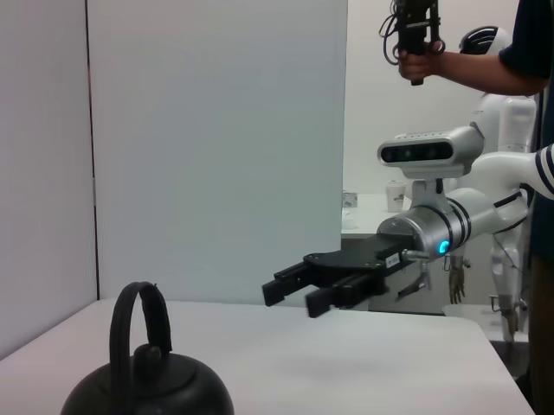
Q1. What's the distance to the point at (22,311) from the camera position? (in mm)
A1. 692 millimeters.

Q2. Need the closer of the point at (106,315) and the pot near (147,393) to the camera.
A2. The pot near (147,393).

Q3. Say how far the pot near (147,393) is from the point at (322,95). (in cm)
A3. 53.6 centimeters.

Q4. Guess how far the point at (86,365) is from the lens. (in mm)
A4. 630 millimeters.

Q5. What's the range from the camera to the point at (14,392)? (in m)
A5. 0.567 meters.

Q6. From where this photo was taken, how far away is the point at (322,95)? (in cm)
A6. 78.6 centimeters.

